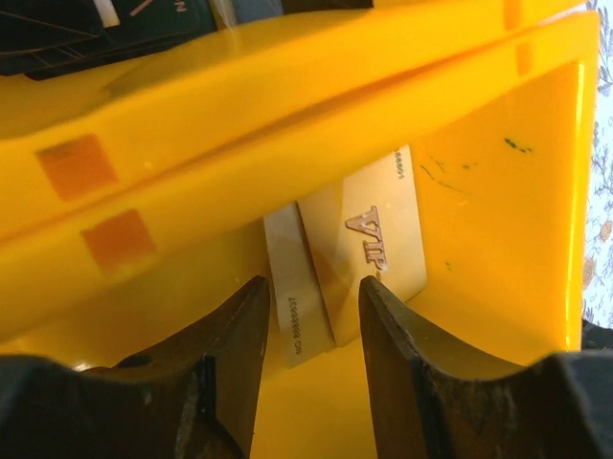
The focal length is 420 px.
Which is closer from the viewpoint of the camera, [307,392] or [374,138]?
[374,138]

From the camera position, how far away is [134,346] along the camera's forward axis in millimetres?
133

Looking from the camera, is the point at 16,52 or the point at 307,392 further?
the point at 307,392

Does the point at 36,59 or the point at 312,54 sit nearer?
the point at 312,54

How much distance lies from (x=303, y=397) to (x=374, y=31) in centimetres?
12.4

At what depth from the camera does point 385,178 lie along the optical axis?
162mm

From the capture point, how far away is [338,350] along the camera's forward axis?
0.169 metres

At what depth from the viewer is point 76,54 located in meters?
0.106

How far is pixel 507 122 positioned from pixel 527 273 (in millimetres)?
54

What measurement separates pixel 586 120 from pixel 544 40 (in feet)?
0.123

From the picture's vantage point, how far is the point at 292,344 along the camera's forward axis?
0.160 meters

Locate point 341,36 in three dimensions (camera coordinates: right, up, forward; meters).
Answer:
(0.006, 0.031, 0.066)

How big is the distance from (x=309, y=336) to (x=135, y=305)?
6.7 centimetres

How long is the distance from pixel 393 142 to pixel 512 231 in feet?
0.295

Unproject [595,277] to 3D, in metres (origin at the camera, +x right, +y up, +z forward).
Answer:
(0.240, -0.040, 0.336)

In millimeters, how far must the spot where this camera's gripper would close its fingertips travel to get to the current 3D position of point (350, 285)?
23

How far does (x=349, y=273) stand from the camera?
165 mm

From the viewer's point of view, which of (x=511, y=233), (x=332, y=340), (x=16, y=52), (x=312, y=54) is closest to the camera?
(x=312, y=54)

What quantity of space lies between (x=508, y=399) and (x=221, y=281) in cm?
11.8

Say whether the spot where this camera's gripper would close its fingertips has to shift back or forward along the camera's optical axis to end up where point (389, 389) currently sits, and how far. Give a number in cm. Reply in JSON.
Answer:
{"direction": "back", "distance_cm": 6.3}

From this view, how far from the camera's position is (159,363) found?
72mm

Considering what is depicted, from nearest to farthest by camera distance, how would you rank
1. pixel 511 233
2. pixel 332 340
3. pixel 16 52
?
pixel 16 52 < pixel 511 233 < pixel 332 340

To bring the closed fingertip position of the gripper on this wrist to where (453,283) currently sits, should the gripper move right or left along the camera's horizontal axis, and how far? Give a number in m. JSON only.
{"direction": "right", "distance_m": 0.062}

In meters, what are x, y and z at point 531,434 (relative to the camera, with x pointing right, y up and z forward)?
(0.020, -0.018, 0.036)

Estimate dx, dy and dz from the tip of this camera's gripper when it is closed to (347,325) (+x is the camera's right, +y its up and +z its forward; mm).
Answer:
(14, -20, 21)

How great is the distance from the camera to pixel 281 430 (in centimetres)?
13.8

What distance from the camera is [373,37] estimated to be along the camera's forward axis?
0.069m
